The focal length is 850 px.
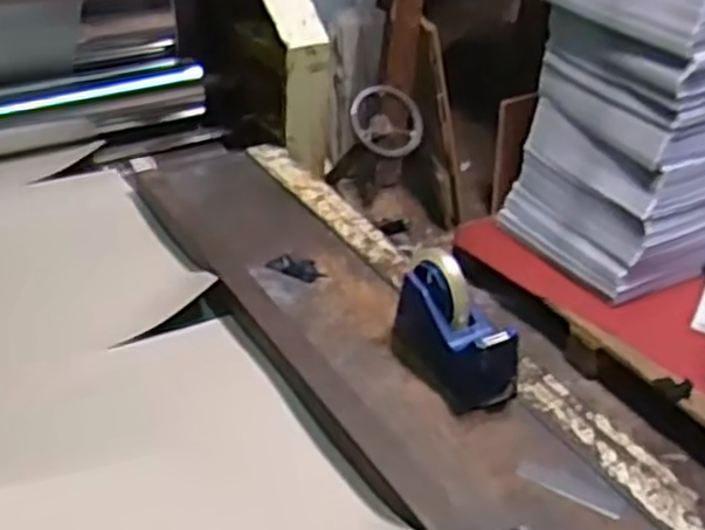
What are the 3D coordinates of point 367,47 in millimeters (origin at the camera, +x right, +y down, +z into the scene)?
(42, -723, 2867)

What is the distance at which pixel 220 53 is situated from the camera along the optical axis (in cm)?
150.3

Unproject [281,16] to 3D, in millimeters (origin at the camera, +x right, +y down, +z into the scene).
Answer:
(-118, -395, 1362)

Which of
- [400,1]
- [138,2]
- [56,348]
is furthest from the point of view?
[400,1]

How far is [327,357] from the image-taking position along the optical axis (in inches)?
36.87

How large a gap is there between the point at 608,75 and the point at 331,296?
1399mm

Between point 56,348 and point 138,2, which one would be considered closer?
point 56,348

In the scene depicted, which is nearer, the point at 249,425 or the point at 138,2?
the point at 249,425

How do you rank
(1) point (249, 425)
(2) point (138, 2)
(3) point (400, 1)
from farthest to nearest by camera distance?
(3) point (400, 1) → (2) point (138, 2) → (1) point (249, 425)

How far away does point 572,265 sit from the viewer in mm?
2440

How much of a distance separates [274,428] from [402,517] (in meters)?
0.165

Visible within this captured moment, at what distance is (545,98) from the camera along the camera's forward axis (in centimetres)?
241.8

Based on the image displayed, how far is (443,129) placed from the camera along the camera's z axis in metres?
2.701

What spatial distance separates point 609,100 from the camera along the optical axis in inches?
87.25

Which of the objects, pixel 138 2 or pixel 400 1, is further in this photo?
pixel 400 1

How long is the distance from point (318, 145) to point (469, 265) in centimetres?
113.1

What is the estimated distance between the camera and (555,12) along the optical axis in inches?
90.63

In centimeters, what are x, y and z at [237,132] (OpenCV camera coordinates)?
(-21.5, -24.3, 155.9)

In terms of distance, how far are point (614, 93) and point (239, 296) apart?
4.941 feet

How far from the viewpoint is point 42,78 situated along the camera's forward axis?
1372 millimetres

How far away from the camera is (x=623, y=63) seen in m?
2.143

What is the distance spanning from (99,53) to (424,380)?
87.7 cm

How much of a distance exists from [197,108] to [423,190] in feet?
4.873
